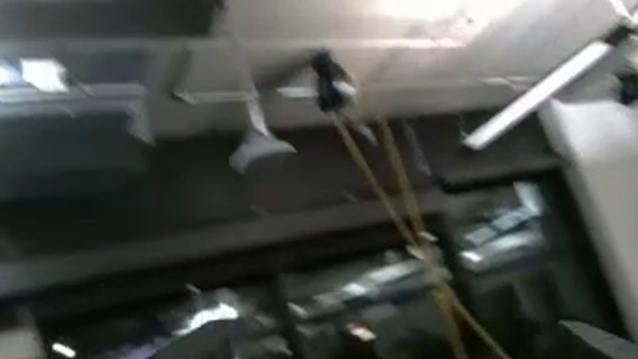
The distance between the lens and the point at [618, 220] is 16.6 feet.
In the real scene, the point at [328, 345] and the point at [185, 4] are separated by 8.7 feet, point to point.
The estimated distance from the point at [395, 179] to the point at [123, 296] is 7.4 feet.
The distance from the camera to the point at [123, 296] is 12.3 feet.
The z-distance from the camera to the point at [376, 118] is 16.2 feet.
